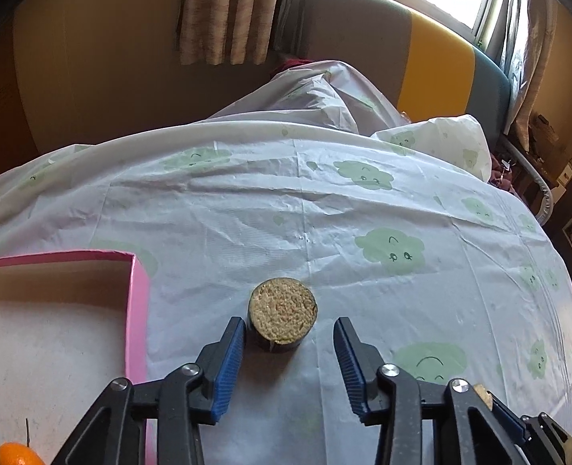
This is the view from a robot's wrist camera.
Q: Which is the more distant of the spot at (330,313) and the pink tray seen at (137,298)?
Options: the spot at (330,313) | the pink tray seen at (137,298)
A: the spot at (330,313)
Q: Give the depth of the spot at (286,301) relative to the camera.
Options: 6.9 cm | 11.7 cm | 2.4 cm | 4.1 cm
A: 11.7 cm
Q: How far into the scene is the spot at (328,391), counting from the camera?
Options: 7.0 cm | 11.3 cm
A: 11.3 cm
